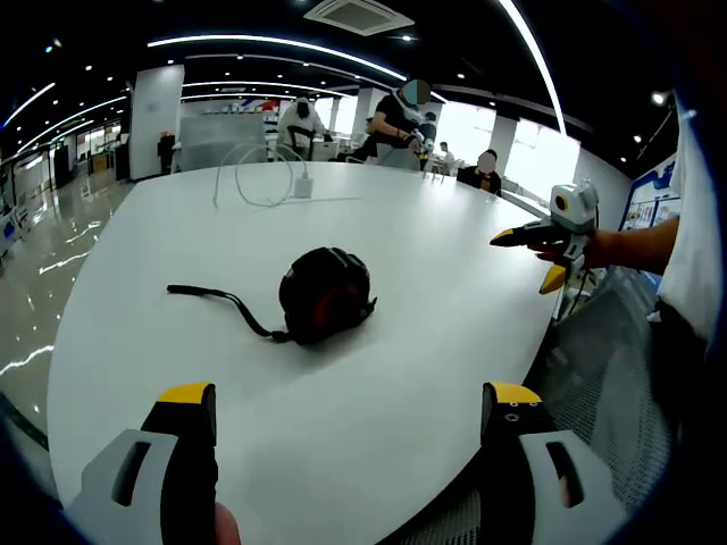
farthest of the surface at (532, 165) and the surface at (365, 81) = surface at (365, 81)
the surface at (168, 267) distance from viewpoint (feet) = 1
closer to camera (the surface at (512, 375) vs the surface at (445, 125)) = surface at (512, 375)
